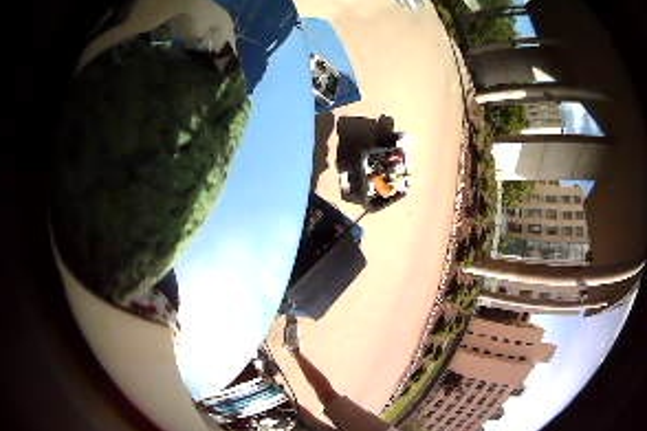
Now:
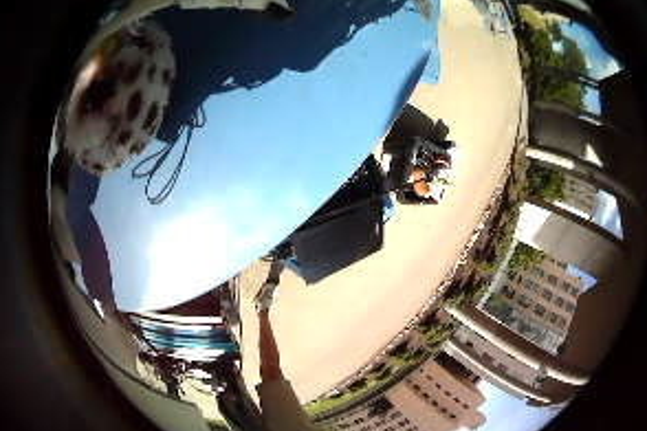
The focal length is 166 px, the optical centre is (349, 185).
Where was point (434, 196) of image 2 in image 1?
[400, 189]
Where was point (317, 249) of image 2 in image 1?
[314, 289]
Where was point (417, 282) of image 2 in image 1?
[423, 262]
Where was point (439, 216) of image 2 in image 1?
[415, 199]
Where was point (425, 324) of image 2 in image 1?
[451, 292]
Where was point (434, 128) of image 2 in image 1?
[378, 127]
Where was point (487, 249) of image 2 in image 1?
[476, 202]
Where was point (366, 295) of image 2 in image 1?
[382, 295]
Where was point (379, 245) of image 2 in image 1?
[364, 261]
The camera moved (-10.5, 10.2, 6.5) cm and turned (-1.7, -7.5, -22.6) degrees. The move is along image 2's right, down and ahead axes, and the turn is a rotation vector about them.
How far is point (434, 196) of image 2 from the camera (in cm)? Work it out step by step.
Same point in image 1: (400, 189)
Lens distortion: too large to triangulate
Depth ≈ 110.3 cm
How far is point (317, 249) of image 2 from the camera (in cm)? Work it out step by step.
Same point in image 1: (314, 289)
Lens distortion: too large to triangulate
Depth ≈ 52.2 cm
